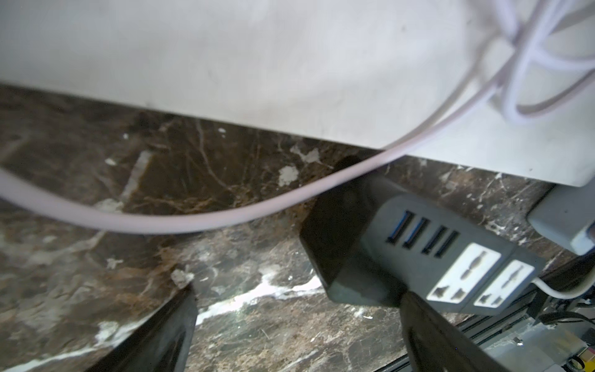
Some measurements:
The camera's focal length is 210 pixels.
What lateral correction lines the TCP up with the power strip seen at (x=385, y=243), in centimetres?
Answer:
Right by 3 cm.
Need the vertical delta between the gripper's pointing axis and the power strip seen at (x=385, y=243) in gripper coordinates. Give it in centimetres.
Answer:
Up by 4 cm.
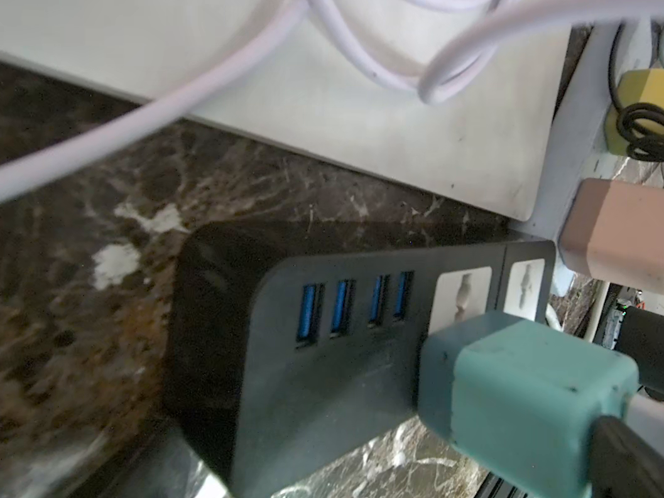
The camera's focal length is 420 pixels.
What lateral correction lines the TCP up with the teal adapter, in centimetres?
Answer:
Right by 3 cm.
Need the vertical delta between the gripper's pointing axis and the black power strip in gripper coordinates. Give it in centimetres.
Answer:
Up by 3 cm.
